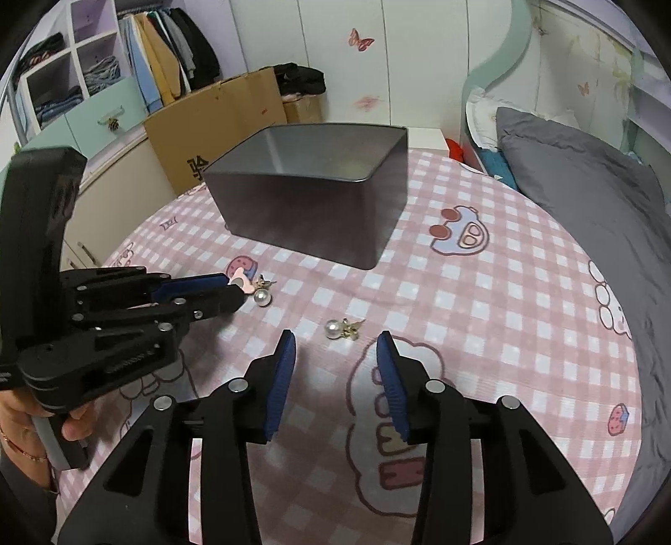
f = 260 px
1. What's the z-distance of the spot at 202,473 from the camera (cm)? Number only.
4.1
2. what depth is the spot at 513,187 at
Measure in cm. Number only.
64.9
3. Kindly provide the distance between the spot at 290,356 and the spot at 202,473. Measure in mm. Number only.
70
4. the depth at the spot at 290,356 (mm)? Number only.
109
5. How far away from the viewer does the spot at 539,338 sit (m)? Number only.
0.117
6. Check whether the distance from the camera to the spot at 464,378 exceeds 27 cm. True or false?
False
